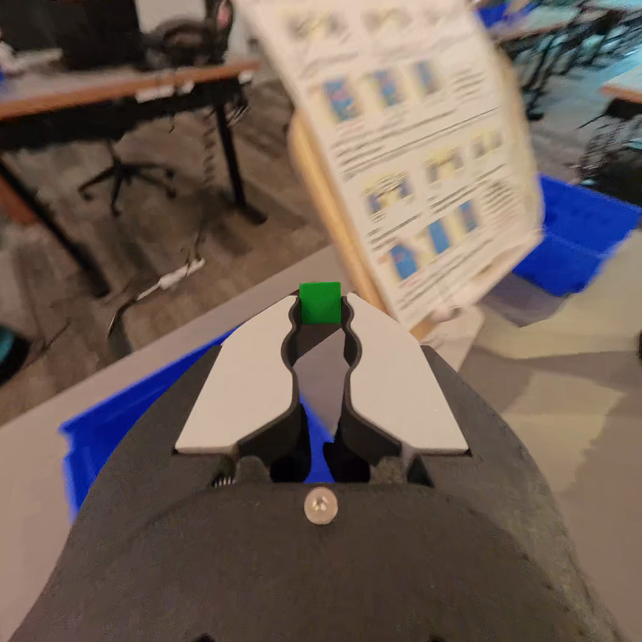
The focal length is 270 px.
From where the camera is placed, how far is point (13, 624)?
259 mm

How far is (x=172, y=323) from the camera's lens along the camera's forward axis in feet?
4.496

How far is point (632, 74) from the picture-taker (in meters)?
1.347

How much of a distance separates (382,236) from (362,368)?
0.614 feet

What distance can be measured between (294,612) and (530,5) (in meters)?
4.493

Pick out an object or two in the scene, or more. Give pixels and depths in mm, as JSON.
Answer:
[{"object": "blue box", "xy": [104, 427], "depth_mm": 303}, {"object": "tilted wooden stand", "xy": [323, 194], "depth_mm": 213}, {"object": "green cube", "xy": [319, 303], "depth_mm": 139}, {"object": "office chair", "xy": [121, 174], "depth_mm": 1953}, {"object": "printed sheet", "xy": [410, 145], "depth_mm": 255}]

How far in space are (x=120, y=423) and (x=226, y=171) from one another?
8.440ft

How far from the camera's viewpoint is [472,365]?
0.426 m

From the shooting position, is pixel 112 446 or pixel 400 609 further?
pixel 112 446

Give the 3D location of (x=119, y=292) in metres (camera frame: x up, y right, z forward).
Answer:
(0.157, -1.118, 1.493)

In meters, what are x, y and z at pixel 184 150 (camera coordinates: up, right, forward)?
(1.649, -1.321, 2.612)

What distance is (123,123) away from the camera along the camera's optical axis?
1105 mm

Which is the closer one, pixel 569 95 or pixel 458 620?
pixel 458 620

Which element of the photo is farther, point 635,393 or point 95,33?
point 95,33

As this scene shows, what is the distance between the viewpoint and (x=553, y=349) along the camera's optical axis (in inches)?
17.53

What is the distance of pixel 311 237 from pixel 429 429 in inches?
72.29

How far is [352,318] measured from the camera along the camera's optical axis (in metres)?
0.108

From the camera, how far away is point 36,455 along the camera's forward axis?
0.348 m
